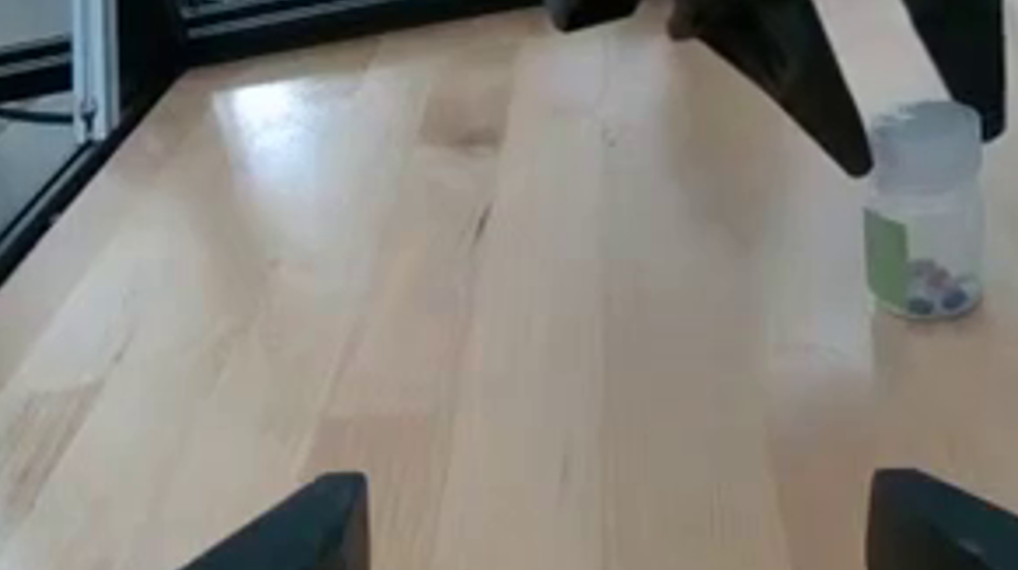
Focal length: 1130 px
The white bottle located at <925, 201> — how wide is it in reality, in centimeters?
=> 3.4 centimeters
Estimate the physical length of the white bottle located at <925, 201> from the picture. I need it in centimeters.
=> 6.7 centimeters
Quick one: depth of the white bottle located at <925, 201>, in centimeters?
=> 33.9 centimeters
